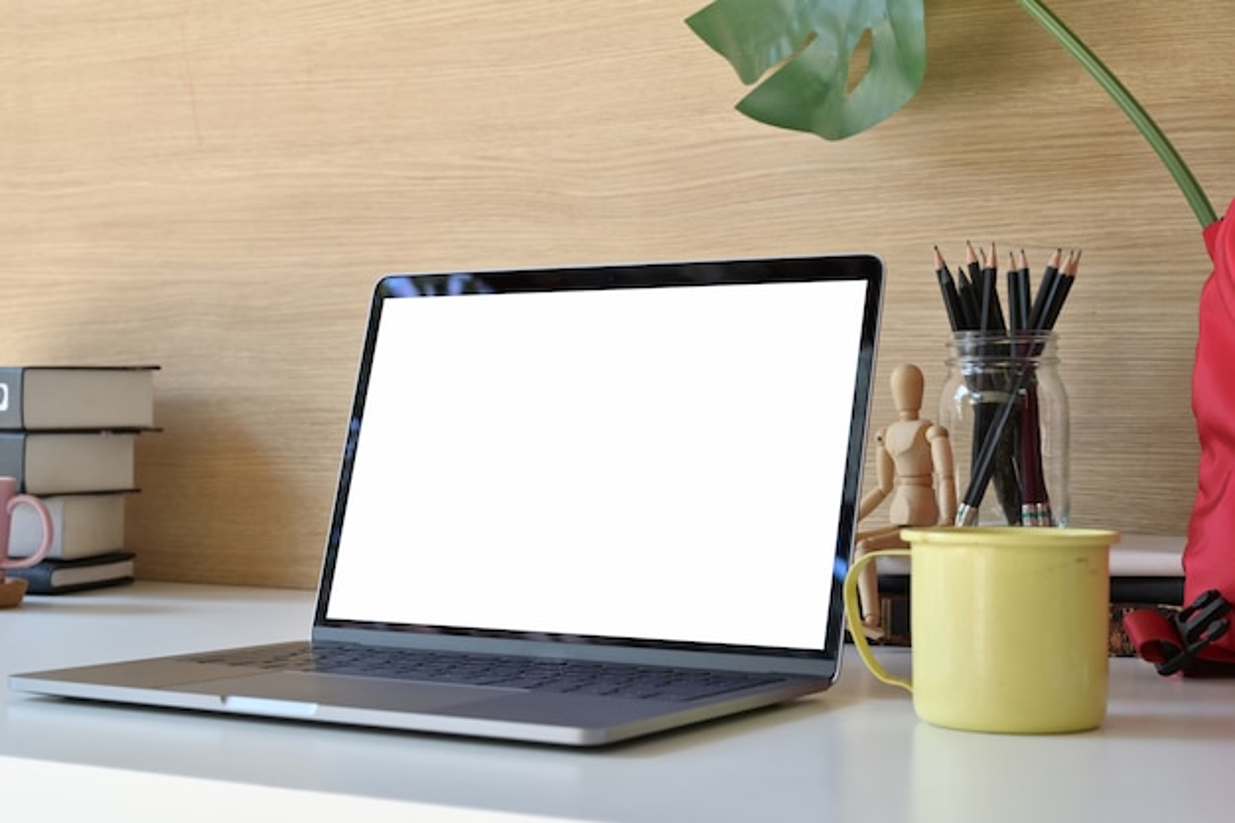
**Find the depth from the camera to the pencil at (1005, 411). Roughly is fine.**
142 centimeters

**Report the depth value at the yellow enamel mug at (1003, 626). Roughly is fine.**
117 centimeters

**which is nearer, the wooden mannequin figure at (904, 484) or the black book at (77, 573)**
the wooden mannequin figure

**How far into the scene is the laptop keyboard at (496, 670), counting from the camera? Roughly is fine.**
130 centimeters

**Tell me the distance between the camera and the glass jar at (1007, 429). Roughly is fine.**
141 centimeters

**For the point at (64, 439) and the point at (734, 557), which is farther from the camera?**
the point at (64, 439)

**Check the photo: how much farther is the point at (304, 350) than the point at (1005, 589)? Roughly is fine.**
68 centimeters

